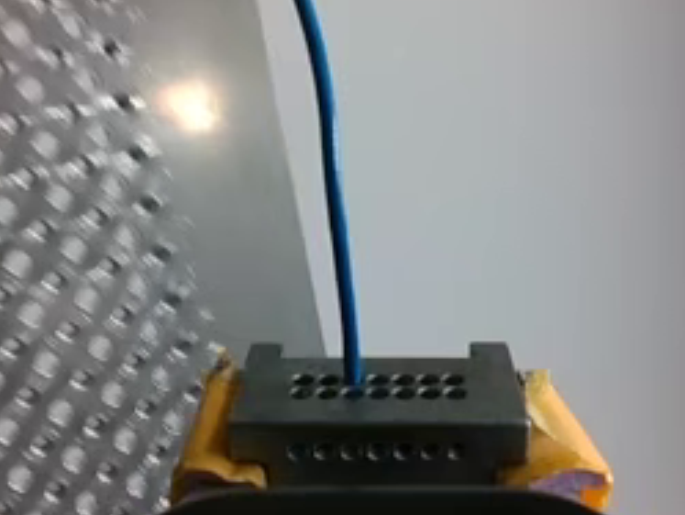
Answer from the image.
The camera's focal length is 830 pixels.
### depth of point (543, 133)
I need it in centimeters. Answer in JSON.
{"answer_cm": 124.5}

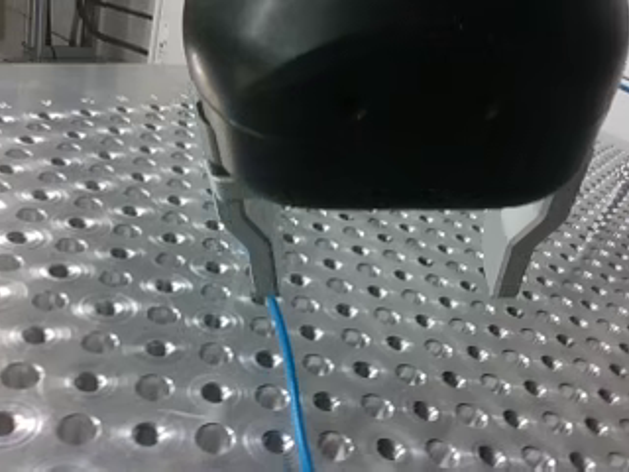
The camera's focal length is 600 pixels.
### depth of point (122, 26)
I need it in centimeters. Answer in JSON.
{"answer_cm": 194.1}

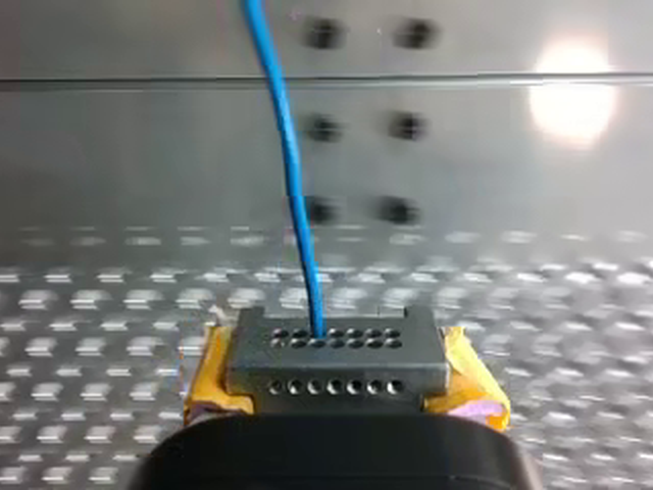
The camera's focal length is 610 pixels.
### depth of point (111, 401)
I need it in centimeters. Answer in JSON.
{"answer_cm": 24.9}

